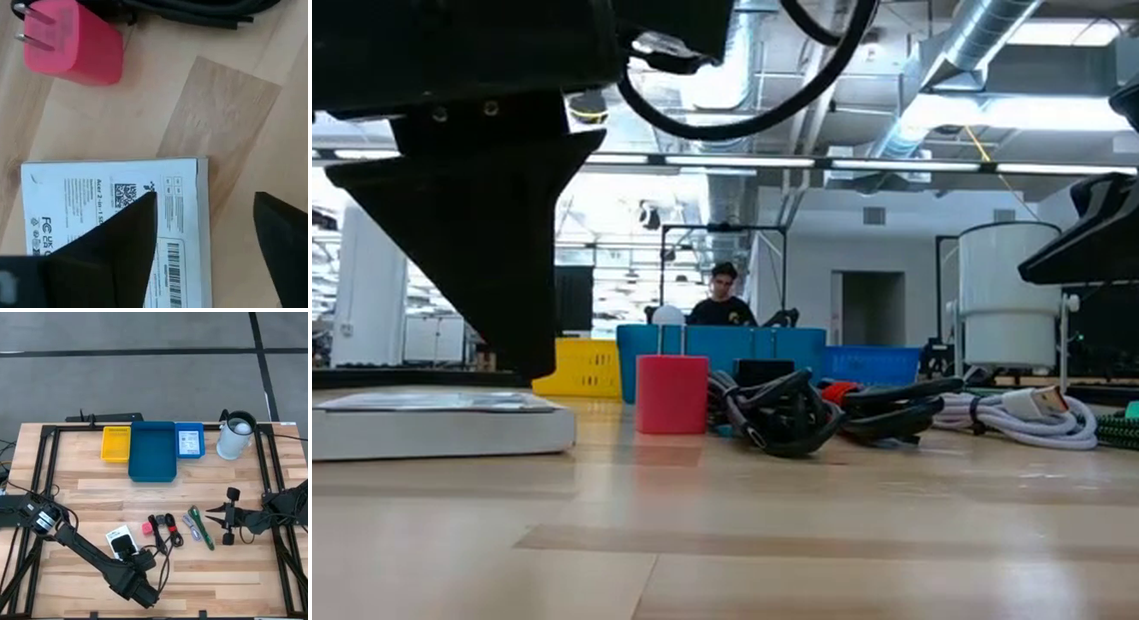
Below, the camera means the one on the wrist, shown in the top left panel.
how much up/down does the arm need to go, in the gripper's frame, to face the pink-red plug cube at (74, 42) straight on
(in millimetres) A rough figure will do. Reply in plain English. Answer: Move 61mm up.
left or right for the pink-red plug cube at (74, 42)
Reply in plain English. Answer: Easy: left.
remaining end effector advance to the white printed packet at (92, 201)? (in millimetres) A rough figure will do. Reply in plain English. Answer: Roughly 33mm ahead of the tips.
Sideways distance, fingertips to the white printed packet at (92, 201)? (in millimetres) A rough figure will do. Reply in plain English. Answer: 58mm left, more or less.
